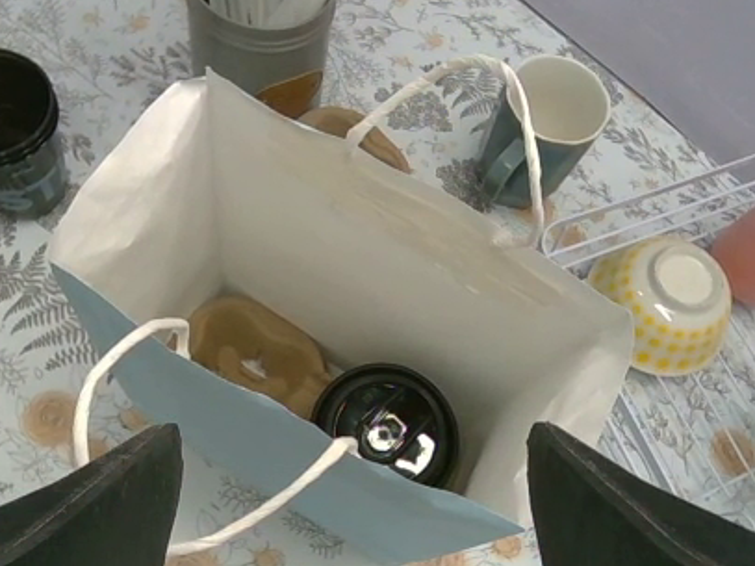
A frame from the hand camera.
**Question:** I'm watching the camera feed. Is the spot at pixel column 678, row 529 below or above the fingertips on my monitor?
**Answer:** below

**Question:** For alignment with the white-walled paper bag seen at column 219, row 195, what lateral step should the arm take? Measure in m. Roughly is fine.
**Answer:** 0.07 left

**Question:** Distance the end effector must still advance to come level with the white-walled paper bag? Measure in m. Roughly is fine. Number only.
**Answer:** 0.24

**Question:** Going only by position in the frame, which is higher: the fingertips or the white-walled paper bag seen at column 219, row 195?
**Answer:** the white-walled paper bag seen at column 219, row 195

